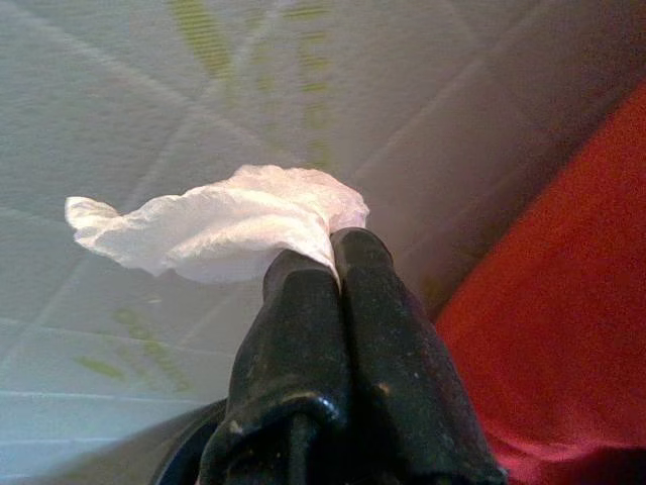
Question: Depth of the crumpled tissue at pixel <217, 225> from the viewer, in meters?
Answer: Roughly 0.094 m.

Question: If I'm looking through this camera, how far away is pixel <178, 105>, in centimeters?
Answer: Roughly 18.7 cm.

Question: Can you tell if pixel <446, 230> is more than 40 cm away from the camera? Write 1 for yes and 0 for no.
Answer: 0

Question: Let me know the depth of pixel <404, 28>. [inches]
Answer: Roughly 7.2 in.

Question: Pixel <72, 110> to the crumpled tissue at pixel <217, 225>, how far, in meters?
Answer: Roughly 0.130 m.

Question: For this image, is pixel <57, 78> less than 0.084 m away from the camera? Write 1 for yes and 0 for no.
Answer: 0

